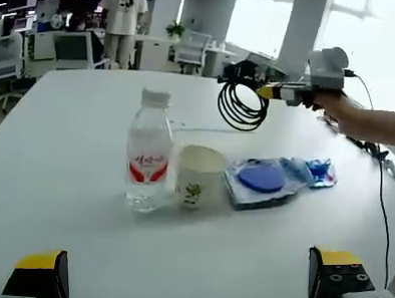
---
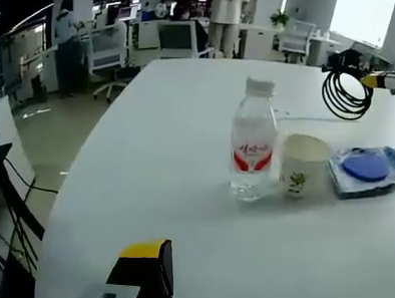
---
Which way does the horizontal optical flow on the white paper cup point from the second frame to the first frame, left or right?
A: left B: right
A
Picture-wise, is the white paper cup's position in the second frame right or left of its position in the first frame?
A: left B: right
B
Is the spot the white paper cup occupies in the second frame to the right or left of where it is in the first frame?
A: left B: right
B
